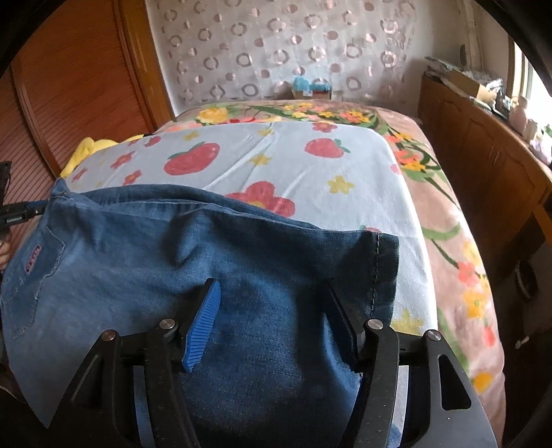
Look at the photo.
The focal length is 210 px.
Operator: Which object has the greater depth, point (229, 168) or point (397, 181)? Reply in plain English.
Robot: Point (229, 168).
Operator: farther from camera: point (168, 87) or point (350, 187)? Reply in plain English.
Robot: Point (168, 87) sits farther back.
Operator: Does point (242, 62) appear closer to the camera than point (125, 322) in this picture? (yes/no)
Robot: no
